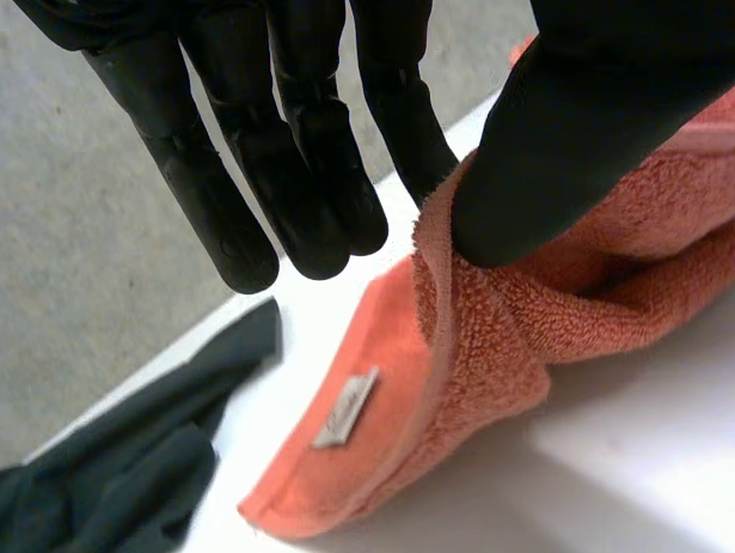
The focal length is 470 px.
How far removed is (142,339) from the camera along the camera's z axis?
652 millimetres

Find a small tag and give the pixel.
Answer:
[345, 408]

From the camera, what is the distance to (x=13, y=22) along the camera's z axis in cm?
55.7

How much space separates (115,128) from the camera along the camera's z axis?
612 mm

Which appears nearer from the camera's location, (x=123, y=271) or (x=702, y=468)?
(x=702, y=468)

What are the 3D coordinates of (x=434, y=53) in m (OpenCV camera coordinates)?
(0.115, -0.381, 0.803)

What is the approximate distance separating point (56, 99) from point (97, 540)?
0.537 m

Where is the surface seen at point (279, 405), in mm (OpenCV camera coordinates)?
(-62, 90, 329)

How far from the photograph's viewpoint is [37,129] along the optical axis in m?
0.576

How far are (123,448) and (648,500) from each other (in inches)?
12.90

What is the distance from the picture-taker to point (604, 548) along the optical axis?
0.486ft

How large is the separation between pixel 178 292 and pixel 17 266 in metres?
0.190

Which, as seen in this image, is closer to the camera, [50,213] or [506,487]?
[506,487]

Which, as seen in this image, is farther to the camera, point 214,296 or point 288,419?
point 214,296

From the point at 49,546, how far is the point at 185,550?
0.335 feet

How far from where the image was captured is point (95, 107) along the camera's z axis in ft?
1.966

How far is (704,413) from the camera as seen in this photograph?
0.166 metres

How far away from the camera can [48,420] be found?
0.613 metres
